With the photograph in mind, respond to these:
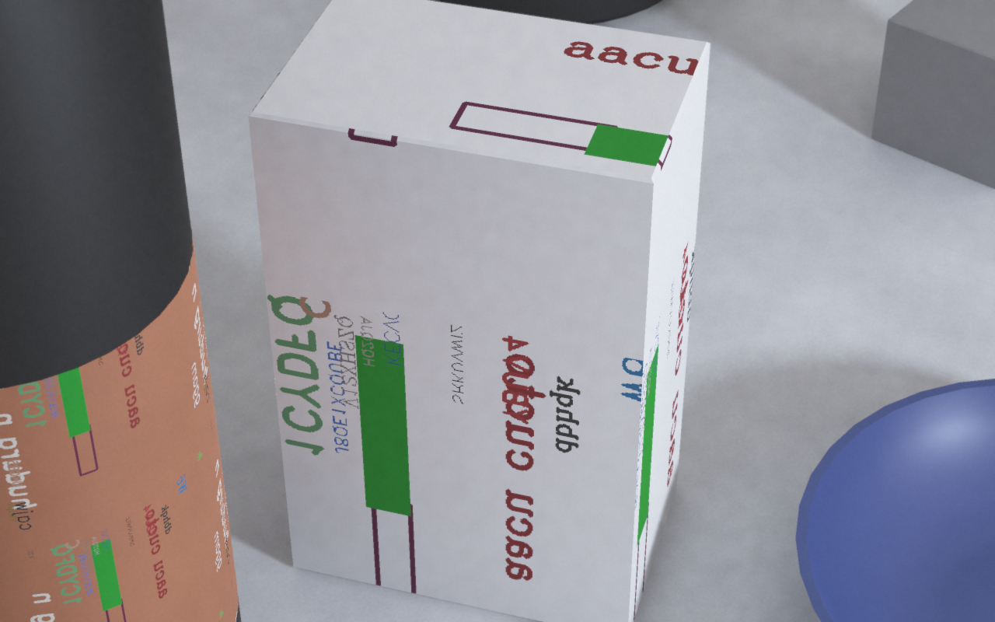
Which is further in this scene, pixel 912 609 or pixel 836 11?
pixel 836 11

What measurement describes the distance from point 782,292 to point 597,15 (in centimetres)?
18.3

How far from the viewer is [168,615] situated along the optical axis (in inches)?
18.19

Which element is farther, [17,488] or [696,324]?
[696,324]

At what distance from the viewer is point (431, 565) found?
55.2 centimetres

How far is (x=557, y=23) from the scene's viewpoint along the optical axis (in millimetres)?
502

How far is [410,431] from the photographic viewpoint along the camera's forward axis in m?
0.522

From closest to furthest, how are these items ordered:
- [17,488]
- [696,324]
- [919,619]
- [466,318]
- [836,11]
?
[17,488], [466,318], [919,619], [696,324], [836,11]

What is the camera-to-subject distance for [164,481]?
44.0 cm

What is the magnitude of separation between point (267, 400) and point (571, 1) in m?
0.249

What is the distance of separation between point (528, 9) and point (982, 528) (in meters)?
0.316

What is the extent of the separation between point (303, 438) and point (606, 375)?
0.094 meters

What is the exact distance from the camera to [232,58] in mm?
787

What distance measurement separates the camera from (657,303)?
0.488 metres

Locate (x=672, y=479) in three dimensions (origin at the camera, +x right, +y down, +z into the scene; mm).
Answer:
(52, 50, 582)

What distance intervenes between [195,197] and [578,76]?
0.869 feet

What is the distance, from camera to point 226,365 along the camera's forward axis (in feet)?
2.103

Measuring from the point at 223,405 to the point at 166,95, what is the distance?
9.36 inches

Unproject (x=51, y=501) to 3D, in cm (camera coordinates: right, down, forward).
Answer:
(-9.6, 4.1, 42.1)

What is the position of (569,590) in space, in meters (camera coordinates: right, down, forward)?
(0.020, 0.077, 0.542)

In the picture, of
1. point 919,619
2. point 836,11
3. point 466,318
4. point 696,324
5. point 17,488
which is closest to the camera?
point 17,488

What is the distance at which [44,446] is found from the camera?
41.1 centimetres

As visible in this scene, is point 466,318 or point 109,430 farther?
point 466,318
